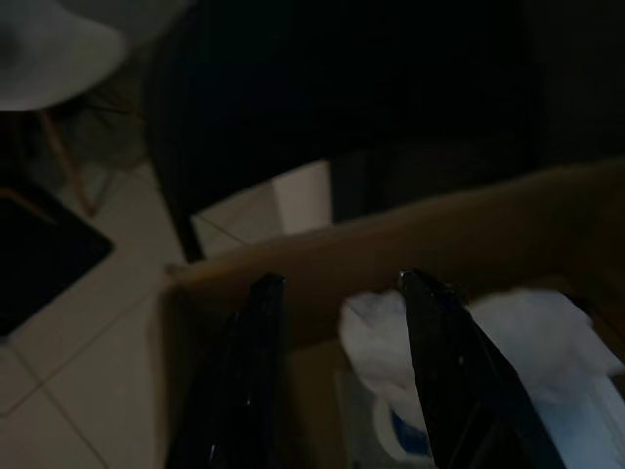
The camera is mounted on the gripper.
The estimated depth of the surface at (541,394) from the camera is 32.1 cm.
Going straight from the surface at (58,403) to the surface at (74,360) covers 9.0 cm.
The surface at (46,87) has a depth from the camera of 94.2 cm.
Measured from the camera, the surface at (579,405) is 33.0 cm away.
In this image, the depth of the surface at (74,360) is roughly 88.5 cm.
